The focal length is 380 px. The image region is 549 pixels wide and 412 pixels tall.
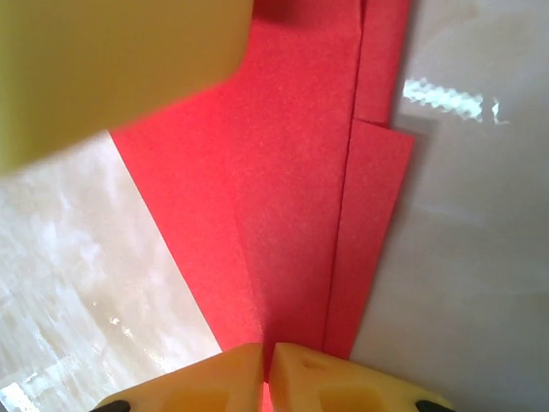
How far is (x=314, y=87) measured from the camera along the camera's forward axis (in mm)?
66

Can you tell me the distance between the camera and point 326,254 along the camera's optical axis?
73 millimetres

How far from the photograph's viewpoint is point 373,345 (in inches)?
2.86

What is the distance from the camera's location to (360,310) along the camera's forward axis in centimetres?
7.3

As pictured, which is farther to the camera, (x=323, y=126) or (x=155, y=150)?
(x=155, y=150)

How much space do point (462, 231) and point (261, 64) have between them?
44 mm

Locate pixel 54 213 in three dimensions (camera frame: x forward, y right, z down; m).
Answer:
(0.139, -0.081, 0.003)

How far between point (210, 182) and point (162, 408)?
4.6 centimetres

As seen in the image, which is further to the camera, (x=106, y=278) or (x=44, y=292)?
(x=44, y=292)

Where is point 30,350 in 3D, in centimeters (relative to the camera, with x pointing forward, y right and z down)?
(19.4, -12.7, 7.5)

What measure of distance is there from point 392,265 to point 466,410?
28 mm

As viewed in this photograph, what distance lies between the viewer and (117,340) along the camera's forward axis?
0.441ft

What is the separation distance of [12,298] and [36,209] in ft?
0.248

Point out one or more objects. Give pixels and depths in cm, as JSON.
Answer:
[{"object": "layered red paper", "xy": [292, 194], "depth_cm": 7.4}]

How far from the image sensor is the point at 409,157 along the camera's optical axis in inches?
2.40

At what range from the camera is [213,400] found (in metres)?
0.070

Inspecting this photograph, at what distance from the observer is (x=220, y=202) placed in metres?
0.087

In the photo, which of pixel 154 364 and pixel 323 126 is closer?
pixel 323 126
